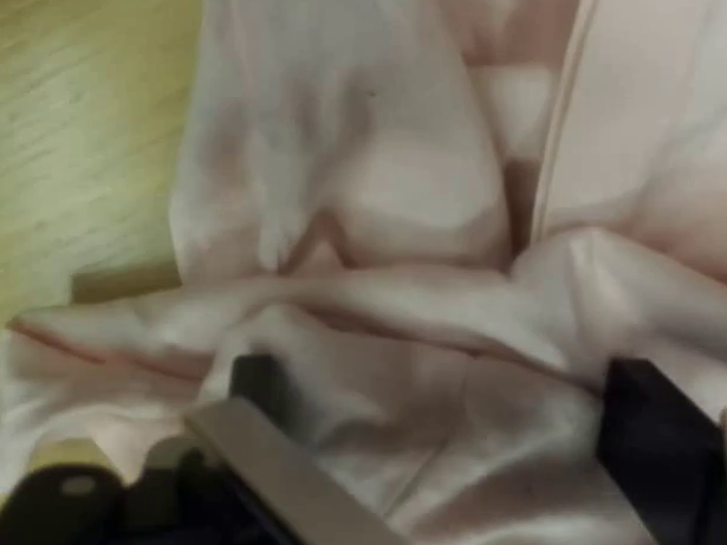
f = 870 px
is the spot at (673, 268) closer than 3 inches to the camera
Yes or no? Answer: no
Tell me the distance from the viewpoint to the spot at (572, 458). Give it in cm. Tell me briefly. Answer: From the viewpoint of this photo, the spot at (572, 458) is 16.2 centimetres away.
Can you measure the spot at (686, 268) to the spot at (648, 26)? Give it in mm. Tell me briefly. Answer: Straight-line distance, the spot at (686, 268) to the spot at (648, 26): 42 millimetres.
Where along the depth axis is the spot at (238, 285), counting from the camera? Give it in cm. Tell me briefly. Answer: From the viewpoint of this photo, the spot at (238, 285) is 17.4 centimetres away.
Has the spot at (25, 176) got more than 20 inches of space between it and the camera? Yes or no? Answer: no
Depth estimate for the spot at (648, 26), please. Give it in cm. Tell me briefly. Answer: Seen from the camera, the spot at (648, 26) lies at a depth of 15.0 centimetres.
